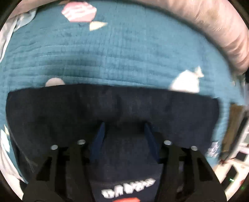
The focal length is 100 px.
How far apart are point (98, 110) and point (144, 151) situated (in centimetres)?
8.5

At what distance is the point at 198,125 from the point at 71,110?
21.8 cm

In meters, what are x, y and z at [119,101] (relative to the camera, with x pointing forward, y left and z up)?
(0.113, 0.006, 0.002)

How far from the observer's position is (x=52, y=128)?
0.318ft

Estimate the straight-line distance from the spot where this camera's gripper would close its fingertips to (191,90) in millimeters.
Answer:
139

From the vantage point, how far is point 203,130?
148 millimetres

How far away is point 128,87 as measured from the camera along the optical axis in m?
0.117

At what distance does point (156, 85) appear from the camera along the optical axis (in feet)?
0.427

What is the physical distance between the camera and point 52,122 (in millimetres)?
98

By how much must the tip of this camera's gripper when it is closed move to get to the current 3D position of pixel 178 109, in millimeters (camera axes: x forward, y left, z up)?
(0, -83, 24)

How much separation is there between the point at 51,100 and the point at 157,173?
20.6 centimetres

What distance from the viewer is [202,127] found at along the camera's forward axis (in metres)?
0.146

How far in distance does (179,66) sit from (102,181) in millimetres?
233

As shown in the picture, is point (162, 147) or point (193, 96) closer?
point (162, 147)

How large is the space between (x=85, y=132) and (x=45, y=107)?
68 mm

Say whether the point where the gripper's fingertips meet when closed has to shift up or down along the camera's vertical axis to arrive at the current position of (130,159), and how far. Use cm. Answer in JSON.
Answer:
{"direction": "down", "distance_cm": 4.7}

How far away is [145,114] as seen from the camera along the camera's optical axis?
0.397 feet

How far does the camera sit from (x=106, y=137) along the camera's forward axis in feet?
0.370

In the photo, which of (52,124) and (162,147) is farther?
(52,124)

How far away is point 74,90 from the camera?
104mm

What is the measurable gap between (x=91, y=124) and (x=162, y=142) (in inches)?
3.21

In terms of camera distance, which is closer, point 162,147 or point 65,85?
point 162,147

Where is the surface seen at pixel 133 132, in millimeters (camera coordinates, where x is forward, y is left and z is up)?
(117, -11, -38)

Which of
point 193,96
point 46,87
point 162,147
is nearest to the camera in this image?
point 162,147

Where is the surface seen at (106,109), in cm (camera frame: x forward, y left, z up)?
(11.1, 2.2, -0.8)

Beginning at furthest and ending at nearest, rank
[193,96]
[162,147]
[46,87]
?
[193,96] > [46,87] > [162,147]

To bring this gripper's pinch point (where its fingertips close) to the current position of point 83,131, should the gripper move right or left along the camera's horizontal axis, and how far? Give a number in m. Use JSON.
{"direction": "left", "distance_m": 0.052}
